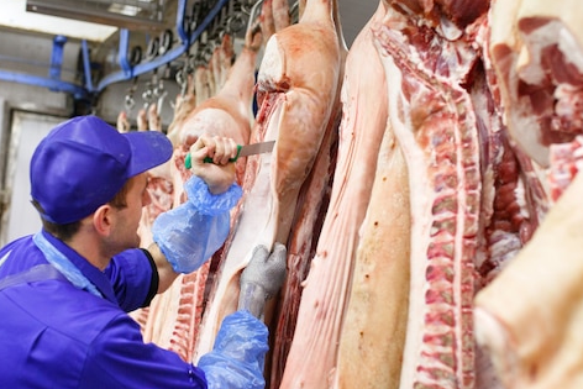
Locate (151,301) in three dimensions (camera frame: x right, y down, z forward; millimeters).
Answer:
(-502, 384, 2804)

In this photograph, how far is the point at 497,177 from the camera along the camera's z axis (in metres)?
1.35

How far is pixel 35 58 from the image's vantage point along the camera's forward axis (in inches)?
234

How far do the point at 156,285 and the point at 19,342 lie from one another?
710 mm

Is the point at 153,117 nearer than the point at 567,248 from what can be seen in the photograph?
No

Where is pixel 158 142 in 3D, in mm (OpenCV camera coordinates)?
(-375, -146, 2221)

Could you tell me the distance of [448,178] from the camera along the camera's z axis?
1.31 meters

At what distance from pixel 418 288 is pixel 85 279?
3.48 feet

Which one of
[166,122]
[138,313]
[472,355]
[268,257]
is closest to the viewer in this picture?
[472,355]

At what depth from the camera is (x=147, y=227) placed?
3390mm

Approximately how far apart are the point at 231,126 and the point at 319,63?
604mm

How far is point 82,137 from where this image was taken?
206 centimetres

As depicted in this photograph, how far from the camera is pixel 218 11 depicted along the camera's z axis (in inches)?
136

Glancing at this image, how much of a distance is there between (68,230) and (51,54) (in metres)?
4.18

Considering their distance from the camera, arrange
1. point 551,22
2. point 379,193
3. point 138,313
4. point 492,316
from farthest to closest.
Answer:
point 138,313 > point 379,193 > point 551,22 > point 492,316

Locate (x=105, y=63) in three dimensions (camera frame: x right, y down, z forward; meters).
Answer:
(-1.37, -0.97, 5.82)

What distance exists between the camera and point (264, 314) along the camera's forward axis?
2.02 meters

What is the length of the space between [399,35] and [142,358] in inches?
36.1

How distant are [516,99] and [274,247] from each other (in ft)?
3.52

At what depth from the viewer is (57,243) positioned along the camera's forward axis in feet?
6.78

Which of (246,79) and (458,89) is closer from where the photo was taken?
(458,89)

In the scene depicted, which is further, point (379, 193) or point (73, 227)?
point (73, 227)

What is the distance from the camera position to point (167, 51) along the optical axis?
406 cm
